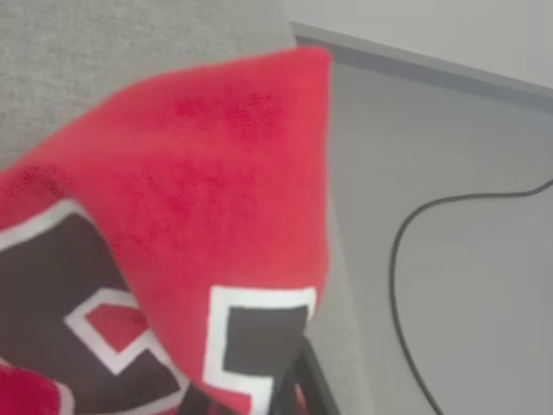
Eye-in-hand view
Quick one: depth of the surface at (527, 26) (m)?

0.759 m.

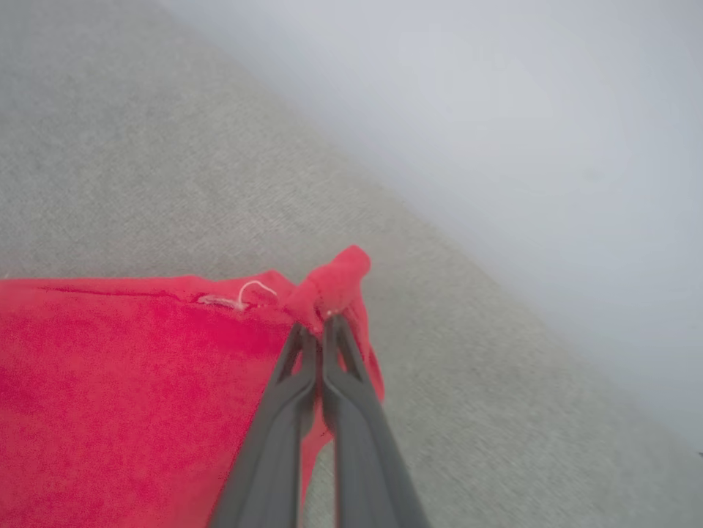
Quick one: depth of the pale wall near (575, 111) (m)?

0.281 m.

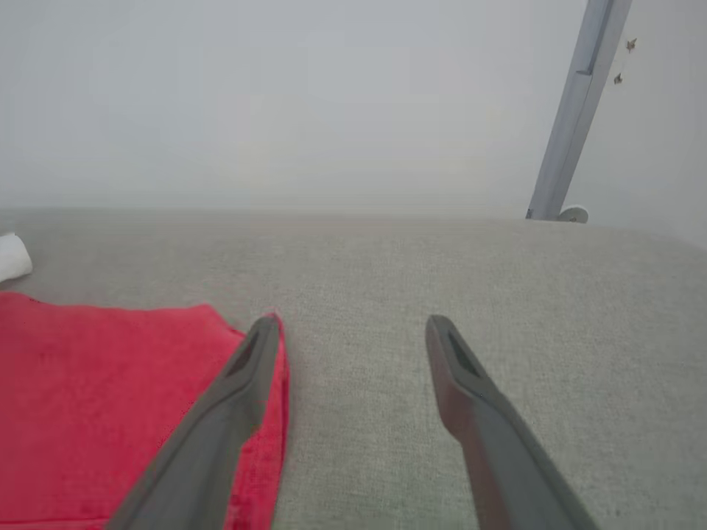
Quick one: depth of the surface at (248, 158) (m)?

0.535 m.

